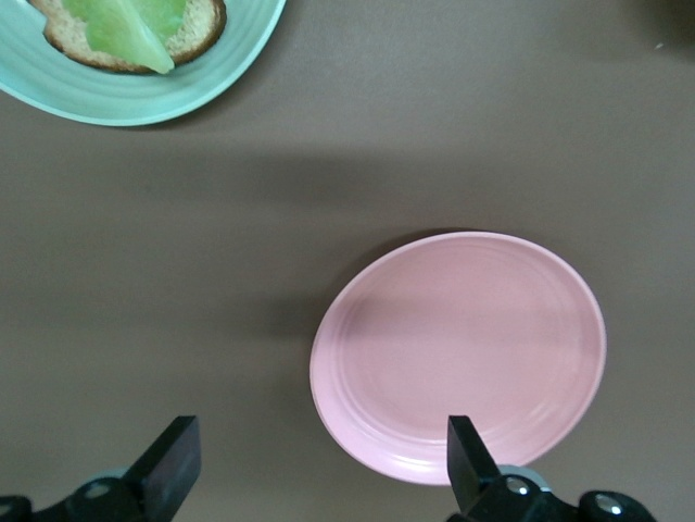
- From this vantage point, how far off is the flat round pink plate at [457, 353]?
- About 30.5 cm from the camera.
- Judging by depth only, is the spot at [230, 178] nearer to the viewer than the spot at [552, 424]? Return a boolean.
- true
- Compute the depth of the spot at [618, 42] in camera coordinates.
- Its depth is about 23.7 cm.
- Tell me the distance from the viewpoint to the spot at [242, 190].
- About 26.0 cm from the camera.
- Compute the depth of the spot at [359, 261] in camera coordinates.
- Maybe 27.9 cm.
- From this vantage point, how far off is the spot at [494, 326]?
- That's 29.8 cm.
